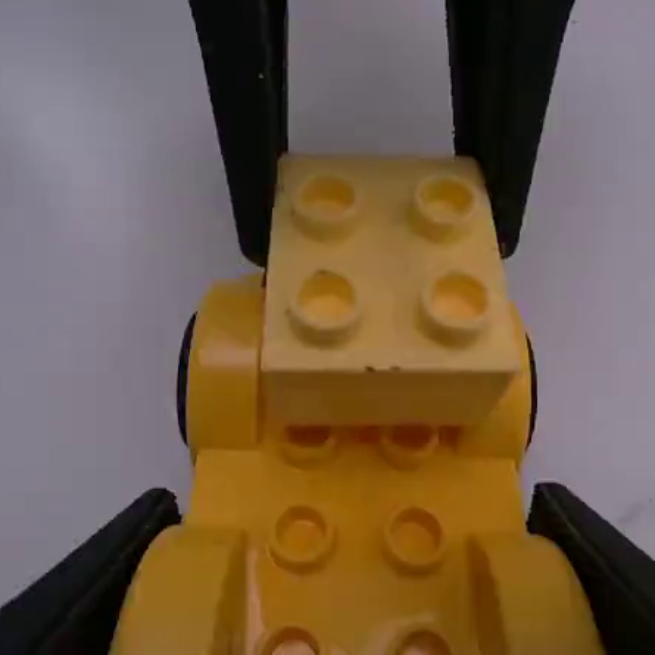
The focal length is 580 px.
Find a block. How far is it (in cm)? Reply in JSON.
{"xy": [389, 330], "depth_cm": 7.7}
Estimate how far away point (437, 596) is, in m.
0.080
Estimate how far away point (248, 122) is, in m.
0.081
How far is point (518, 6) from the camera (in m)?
0.077
